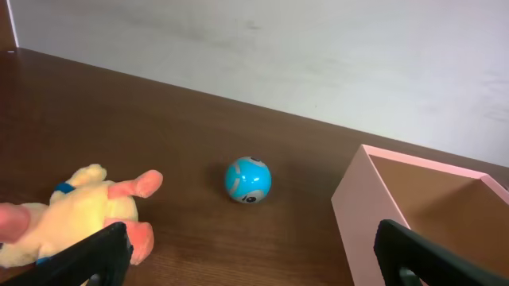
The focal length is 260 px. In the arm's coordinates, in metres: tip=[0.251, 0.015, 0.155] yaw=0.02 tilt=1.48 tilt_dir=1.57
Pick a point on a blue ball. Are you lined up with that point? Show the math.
Blue ball: at (248, 181)
Spot straight below the gripper: below the picture
Error right in the picture ≈ 0.022 m
Error up in the picture ≈ 0.178 m
Picture right, in the arm's axes = (cos(yaw), sin(yaw)) = (cos(0.02), sin(0.02)) = (1.000, 0.020)
Picture up, in the arm's axes = (-sin(yaw), cos(yaw)) = (-0.020, 1.000)
Move = error right × picture right + error up × picture up = 0.022 × (1.000, 0.020) + 0.178 × (-0.020, 1.000) = (0.018, 0.178) m
Target = tip + move = (0.251, 0.015) + (0.018, 0.178) = (0.269, 0.193) m
Distance to move = √(0.018² + 0.178²) = 0.179 m
Lined up (within 0.02 m)? 0.179 ≥ 0.02, so no
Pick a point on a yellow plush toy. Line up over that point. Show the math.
Yellow plush toy: at (91, 201)
Spot straight below the gripper: below the picture
Error right in the picture ≈ -0.119 m
Error up in the picture ≈ 0.099 m
Picture right, in the arm's axes = (cos(yaw), sin(yaw)) = (cos(0.02), sin(0.02)) = (1.000, 0.020)
Picture up, in the arm's axes = (-sin(yaw), cos(yaw)) = (-0.020, 1.000)
Move = error right × picture right + error up × picture up = -0.119 × (1.000, 0.020) + 0.099 × (-0.020, 1.000) = (-0.121, 0.097) m
Target = tip + move = (0.251, 0.015) + (-0.121, 0.097) = (0.130, 0.112) m
Distance to move = √((-0.121)² + 0.097²) = 0.155 m
Lined up before moving (within 0.02 m)? 0.155 ≥ 0.02, so no
